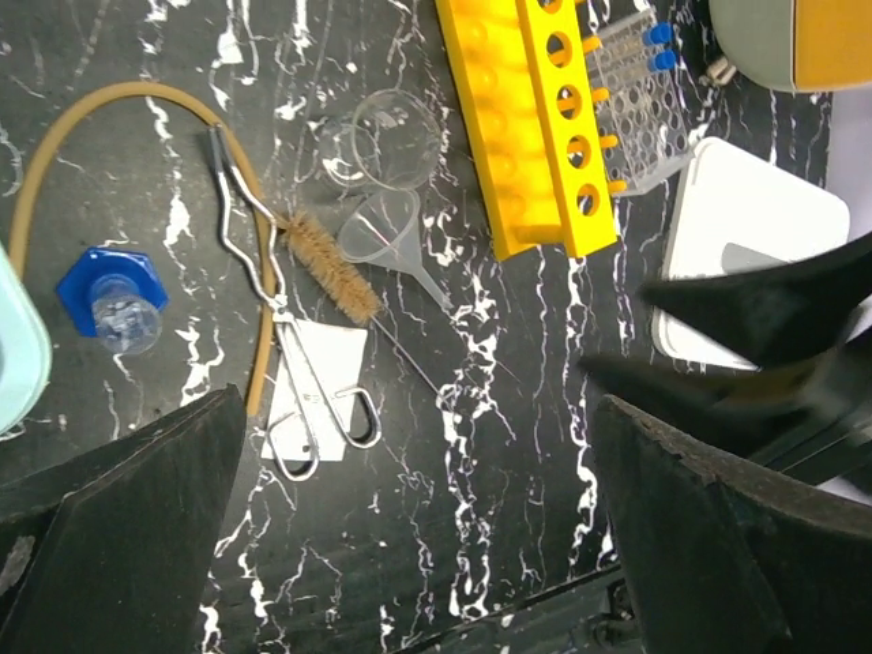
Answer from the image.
With respect to the blue cap near (660, 34), the fingertips show up on the left side of the frame.
In this photo, the way the blue cap near (660, 34) must go, left or right, to reach the amber rubber tube near (130, 89) is left.
